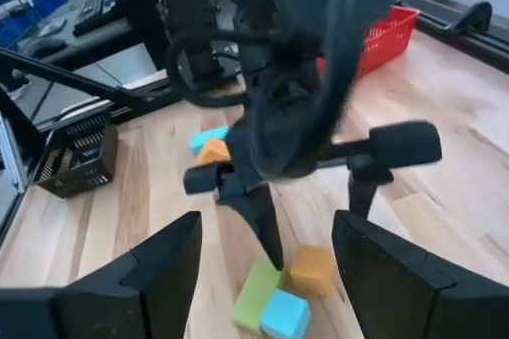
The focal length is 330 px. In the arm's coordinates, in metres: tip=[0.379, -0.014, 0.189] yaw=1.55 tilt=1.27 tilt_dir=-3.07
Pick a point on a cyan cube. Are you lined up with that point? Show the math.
Cyan cube: pixel (286, 316)
Going straight down, the gripper lands: below the image
Error right in the image ~ -0.025 m
Error up in the image ~ 0.050 m
Image right, in the arm's axes = (cos(yaw), sin(yaw)) = (cos(1.55), sin(1.55)) = (0.021, 1.000)
Image up, in the arm's axes = (-sin(yaw), cos(yaw)) = (-1.000, 0.021)
Move = error right * image right + error up * image up = -0.025 * (0.021, 1.000) + 0.050 * (-1.000, 0.021) = (-0.051, -0.024) m
New position = tip + move = (0.379, -0.014) + (-0.051, -0.024) = (0.328, -0.038) m
Length of the move = sqrt((-0.051)**2 + (-0.024)**2) = 0.056 m
Lined up (within 0.02 m)? 0.056 >= 0.02, so no
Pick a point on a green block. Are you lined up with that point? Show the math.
Green block: pixel (264, 281)
Going straight down, the gripper lands: below the image
Error right in the image ~ -0.043 m
Error up in the image ~ 0.090 m
Image right, in the arm's axes = (cos(yaw), sin(yaw)) = (cos(1.55), sin(1.55)) = (0.021, 1.000)
Image up, in the arm's axes = (-sin(yaw), cos(yaw)) = (-1.000, 0.021)
Move = error right * image right + error up * image up = -0.043 * (0.021, 1.000) + 0.090 * (-1.000, 0.021) = (-0.091, -0.041) m
New position = tip + move = (0.379, -0.014) + (-0.091, -0.041) = (0.288, -0.055) m
Length of the move = sqrt((-0.091)**2 + (-0.041)**2) = 0.100 m
Lined up (within 0.02 m)? 0.100 >= 0.02, so no
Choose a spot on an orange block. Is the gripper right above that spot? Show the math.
Orange block: pixel (312, 272)
Going straight down, the gripper lands: below the image
Error right in the image ~ 0.001 m
Error up in the image ~ 0.083 m
Image right, in the arm's axes = (cos(yaw), sin(yaw)) = (cos(1.55), sin(1.55)) = (0.021, 1.000)
Image up, in the arm's axes = (-sin(yaw), cos(yaw)) = (-1.000, 0.021)
Move = error right * image right + error up * image up = 0.001 * (0.021, 1.000) + 0.083 * (-1.000, 0.021) = (-0.083, 0.003) m
New position = tip + move = (0.379, -0.014) + (-0.083, 0.003) = (0.296, -0.011) m
Length of the move = sqrt((-0.083)**2 + 0.003**2) = 0.083 m
Lined up (within 0.02 m)? 0.083 >= 0.02, so no
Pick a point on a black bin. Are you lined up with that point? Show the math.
Black bin: pixel (75, 169)
Going straight down, the gripper lands: below the image
Error right in the image ~ -0.295 m
Error up in the image ~ 0.289 m
Image right, in the arm's axes = (cos(yaw), sin(yaw)) = (cos(1.55), sin(1.55)) = (0.021, 1.000)
Image up, in the arm's axes = (-sin(yaw), cos(yaw)) = (-1.000, 0.021)
Move = error right * image right + error up * image up = -0.295 * (0.021, 1.000) + 0.289 * (-1.000, 0.021) = (-0.295, -0.289) m
New position = tip + move = (0.379, -0.014) + (-0.295, -0.289) = (0.084, -0.303) m
Length of the move = sqrt((-0.295)**2 + (-0.289)**2) = 0.413 m
Lined up (within 0.02 m)? 0.413 >= 0.02, so no
